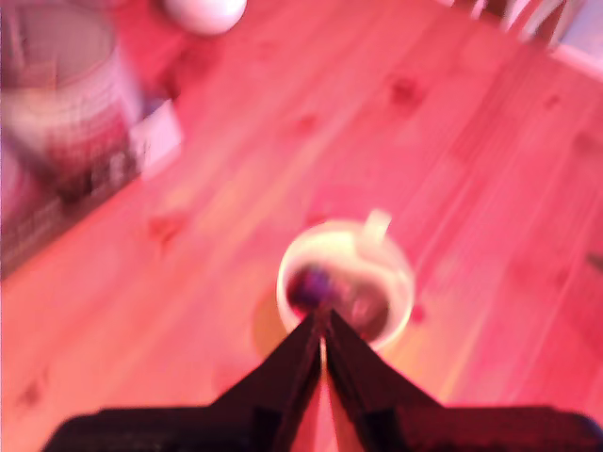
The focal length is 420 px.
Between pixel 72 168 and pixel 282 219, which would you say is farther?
pixel 282 219

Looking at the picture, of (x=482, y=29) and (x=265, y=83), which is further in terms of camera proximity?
(x=482, y=29)

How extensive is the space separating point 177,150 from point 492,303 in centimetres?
29.2

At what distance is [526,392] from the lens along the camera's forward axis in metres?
0.31

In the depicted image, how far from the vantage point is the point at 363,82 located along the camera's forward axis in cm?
42.4

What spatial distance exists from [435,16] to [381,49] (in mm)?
84

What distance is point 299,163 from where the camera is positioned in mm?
379

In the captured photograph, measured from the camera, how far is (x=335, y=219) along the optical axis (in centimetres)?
35.8

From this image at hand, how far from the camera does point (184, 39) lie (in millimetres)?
430

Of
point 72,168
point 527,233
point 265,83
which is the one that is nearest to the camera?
point 72,168

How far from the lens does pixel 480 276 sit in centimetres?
34.5

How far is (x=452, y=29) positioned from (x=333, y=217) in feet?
0.88

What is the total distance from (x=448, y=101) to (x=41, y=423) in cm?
42.8

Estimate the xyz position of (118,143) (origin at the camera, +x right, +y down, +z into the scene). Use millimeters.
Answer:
(-136, -63, 312)

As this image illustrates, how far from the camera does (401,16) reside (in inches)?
18.38

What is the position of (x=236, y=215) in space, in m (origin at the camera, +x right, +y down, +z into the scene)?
(-0.056, -0.012, 0.353)

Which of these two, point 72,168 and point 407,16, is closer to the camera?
point 72,168

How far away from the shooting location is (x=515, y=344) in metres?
0.32

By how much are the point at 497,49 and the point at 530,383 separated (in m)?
0.34

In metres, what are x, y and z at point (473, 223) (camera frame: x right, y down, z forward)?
(0.145, -0.005, 0.366)

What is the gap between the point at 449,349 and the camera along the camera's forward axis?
0.32 m

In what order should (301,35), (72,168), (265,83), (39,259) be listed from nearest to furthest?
(72,168) < (39,259) < (265,83) < (301,35)

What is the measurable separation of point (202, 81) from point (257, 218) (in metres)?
0.16
